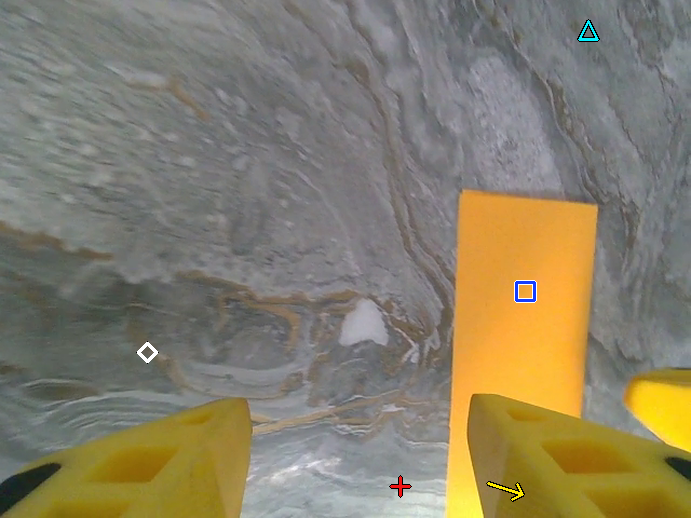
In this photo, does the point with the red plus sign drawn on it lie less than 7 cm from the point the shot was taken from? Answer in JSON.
{"value": false}
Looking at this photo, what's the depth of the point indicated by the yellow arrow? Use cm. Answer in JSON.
{"value_cm": 6.5}
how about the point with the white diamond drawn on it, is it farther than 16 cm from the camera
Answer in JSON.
{"value": false}
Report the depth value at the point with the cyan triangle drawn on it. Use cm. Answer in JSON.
{"value_cm": 22.2}
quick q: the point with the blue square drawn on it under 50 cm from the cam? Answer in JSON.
{"value": true}
